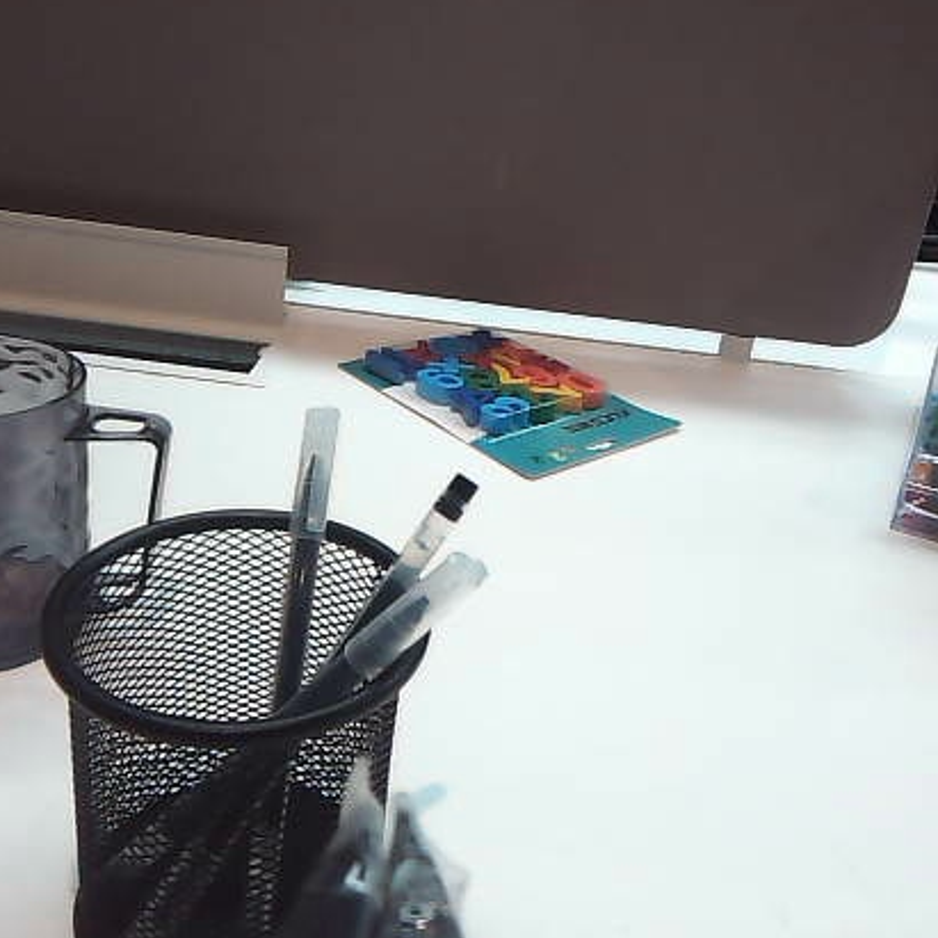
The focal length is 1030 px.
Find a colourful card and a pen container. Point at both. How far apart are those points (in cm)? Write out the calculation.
Colourful card: at (514, 402), depth ≈ 60.2 cm
Pen container: at (208, 797), depth ≈ 22.4 cm
Gap in the image plane ≈ 12.2 cm
Depth gap = 60.2 − 22.4 = 37.8 cm
Straight-line distance = √(gap in the image plane² + depth gap²) = √(12.2² + 37.8²) = 39.7 cm
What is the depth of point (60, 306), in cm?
69.8
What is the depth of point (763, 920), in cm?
30.2
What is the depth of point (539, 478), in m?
0.545
